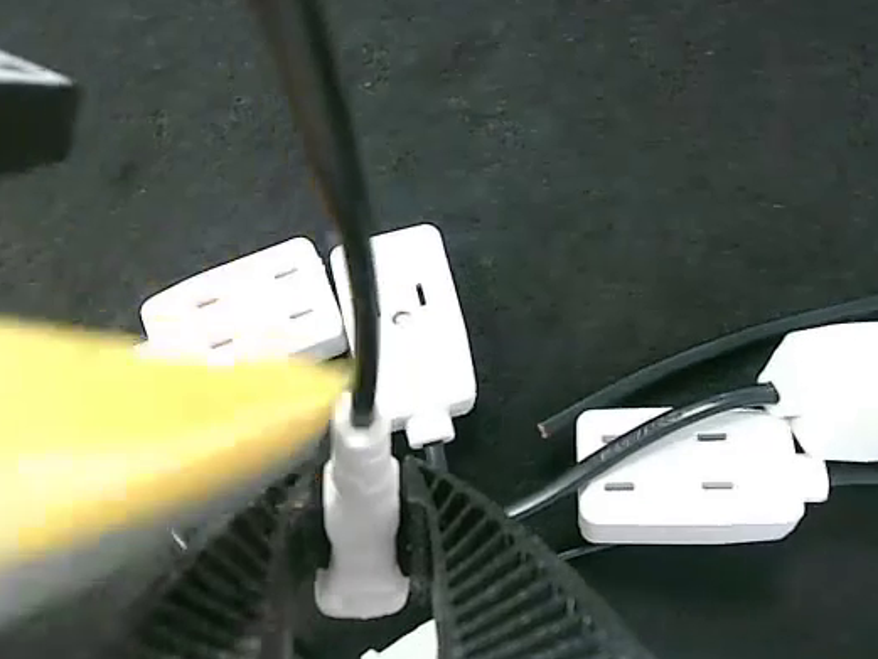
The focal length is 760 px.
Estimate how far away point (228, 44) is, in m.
0.23
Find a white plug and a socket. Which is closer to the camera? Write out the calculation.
White plug: at (359, 553), depth: about 12.8 cm
Socket: at (410, 317), depth: about 18.5 cm
Comparison: 12.8 < 18.5
Closer to the camera: white plug
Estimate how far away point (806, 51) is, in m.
0.22
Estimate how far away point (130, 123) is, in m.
0.22
